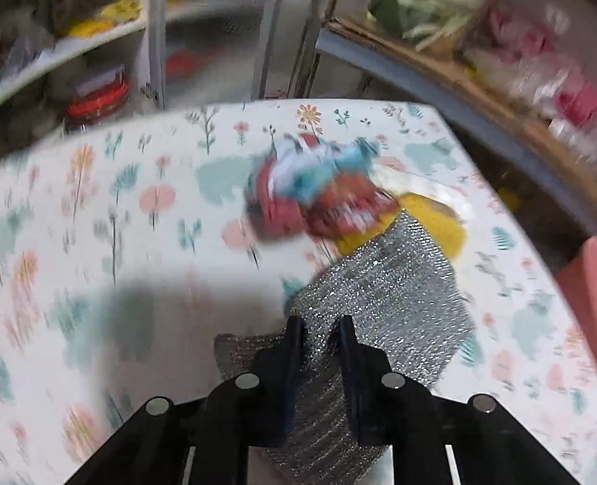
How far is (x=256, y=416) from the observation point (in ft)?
0.22

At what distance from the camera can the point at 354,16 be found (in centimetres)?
33.5

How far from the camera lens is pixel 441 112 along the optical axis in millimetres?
344

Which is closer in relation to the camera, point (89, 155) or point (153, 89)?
point (89, 155)

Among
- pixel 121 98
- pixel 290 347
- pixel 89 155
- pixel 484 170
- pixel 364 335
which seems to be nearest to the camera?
pixel 290 347

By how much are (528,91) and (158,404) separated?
0.47m

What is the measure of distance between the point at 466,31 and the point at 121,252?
0.51 metres

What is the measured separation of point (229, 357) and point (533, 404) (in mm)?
189

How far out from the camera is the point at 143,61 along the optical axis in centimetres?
61.6

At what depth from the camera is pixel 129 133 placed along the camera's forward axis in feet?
0.57

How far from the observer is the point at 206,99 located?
63.9 centimetres

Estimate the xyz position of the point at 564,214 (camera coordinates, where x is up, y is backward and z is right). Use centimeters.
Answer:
(4.7, -30.4, 38.8)

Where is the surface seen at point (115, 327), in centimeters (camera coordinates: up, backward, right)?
(-3.8, -11.5, -8.6)

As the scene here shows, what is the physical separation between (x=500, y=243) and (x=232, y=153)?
0.21 meters

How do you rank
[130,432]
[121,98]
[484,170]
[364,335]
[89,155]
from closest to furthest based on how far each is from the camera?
[130,432] < [364,335] < [89,155] < [484,170] < [121,98]

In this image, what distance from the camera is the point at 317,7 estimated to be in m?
0.33

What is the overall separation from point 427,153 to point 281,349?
0.22 metres

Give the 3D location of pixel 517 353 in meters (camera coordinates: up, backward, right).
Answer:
(-0.072, -0.145, 0.143)

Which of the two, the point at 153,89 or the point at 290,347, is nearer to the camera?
the point at 290,347

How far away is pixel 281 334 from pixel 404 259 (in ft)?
0.21

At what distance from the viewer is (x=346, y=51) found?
359 mm

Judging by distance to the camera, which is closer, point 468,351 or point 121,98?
point 468,351

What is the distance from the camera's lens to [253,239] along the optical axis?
0.16 metres
